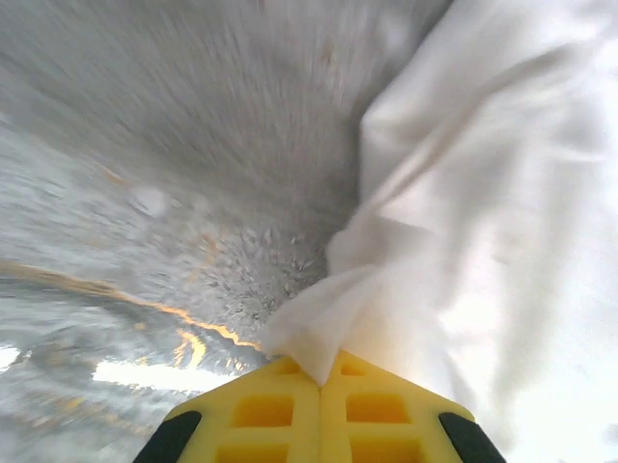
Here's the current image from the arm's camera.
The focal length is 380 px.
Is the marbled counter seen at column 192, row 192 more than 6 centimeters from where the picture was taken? yes
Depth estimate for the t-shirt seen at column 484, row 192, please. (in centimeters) About 16.9 centimeters.
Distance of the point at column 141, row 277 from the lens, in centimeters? 14.0 centimeters, roughly.
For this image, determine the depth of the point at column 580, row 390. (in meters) Estimated at 0.214 meters.
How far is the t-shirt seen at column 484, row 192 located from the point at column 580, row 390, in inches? Around 5.5 inches, point to point.
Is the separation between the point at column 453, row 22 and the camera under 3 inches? no
